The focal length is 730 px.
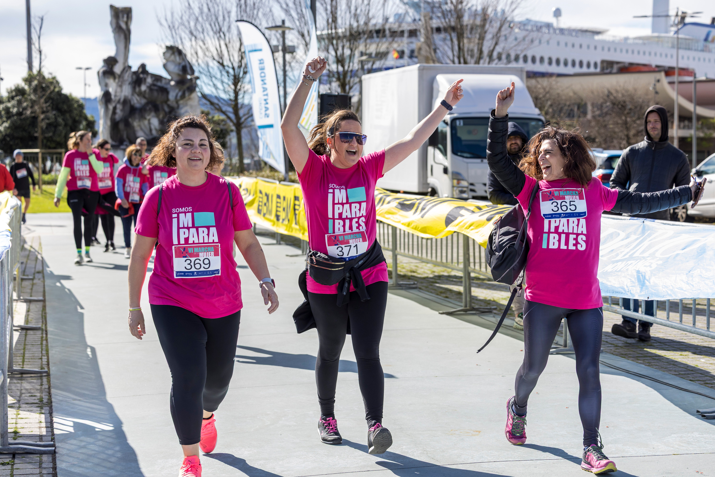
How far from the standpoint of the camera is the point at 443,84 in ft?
56.9

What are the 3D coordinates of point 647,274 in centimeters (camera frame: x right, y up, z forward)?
(212, -26, 536)

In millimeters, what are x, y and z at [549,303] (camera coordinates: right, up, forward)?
(990, -338, 3781)

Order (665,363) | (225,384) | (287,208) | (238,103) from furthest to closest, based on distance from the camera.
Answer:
(238,103)
(287,208)
(665,363)
(225,384)

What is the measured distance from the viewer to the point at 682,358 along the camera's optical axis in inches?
241

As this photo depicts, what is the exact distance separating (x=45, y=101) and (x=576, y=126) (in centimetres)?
4582

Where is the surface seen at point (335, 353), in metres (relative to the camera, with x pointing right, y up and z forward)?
(-0.12, -0.63, 4.04)

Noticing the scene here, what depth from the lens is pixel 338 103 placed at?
13000 mm

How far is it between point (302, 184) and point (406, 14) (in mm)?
29718

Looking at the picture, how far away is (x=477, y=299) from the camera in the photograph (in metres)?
8.70

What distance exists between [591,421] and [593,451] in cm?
15

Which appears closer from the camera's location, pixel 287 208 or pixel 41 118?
pixel 287 208

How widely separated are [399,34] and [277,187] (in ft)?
75.0

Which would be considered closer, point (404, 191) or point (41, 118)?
point (404, 191)

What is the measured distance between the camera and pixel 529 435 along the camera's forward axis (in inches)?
167

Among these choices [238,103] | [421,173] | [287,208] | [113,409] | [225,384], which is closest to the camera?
[225,384]

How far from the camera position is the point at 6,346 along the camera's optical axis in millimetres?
4191

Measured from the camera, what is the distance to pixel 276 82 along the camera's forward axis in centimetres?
1580

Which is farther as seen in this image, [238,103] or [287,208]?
[238,103]

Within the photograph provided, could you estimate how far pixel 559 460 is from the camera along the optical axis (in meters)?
3.84

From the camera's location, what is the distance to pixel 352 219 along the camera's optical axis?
385 centimetres

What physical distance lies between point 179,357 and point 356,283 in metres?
0.96

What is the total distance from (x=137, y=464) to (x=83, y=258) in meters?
8.75
